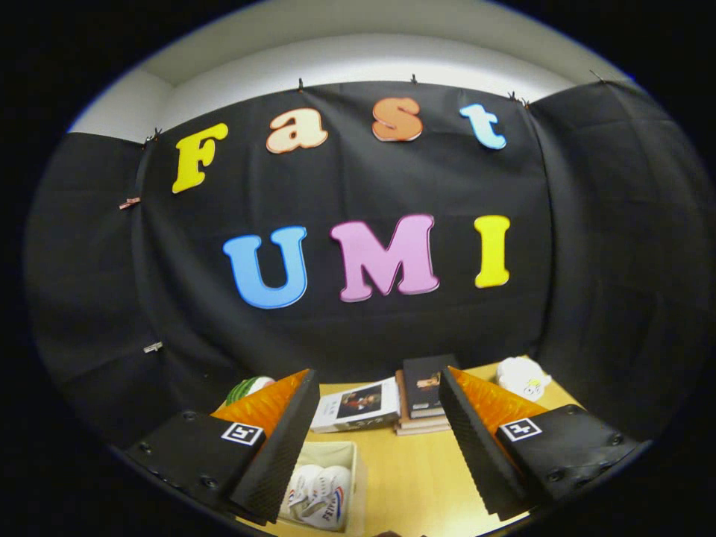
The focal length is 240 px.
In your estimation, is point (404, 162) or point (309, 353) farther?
point (309, 353)

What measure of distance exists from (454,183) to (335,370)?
93.4cm

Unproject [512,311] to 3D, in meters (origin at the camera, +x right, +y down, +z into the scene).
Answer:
(0.645, 0.204, 0.869)

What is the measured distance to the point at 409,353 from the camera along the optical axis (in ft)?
2.892

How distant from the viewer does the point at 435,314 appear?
86.5 centimetres

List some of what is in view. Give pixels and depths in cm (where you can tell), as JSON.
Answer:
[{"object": "wooden table", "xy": [411, 477]}, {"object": "white book", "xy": [357, 406], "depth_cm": 54.7}, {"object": "white plush toy", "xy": [521, 379], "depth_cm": 48.1}, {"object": "beige storage box", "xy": [344, 452], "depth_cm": 31.7}]

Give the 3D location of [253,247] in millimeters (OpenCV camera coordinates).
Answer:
(-375, -90, 823)

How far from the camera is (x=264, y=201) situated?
0.796 metres

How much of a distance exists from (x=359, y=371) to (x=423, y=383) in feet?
1.246

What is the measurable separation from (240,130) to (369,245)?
29.89 inches

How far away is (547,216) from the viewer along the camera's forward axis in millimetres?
812

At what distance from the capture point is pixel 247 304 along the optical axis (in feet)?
2.824

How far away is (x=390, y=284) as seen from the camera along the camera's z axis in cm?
84.7

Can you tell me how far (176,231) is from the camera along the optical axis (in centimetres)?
80.3

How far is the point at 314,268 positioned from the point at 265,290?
0.208 meters

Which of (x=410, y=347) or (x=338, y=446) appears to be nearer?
(x=338, y=446)

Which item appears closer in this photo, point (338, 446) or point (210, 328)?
point (338, 446)

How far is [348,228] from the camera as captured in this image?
0.815 m
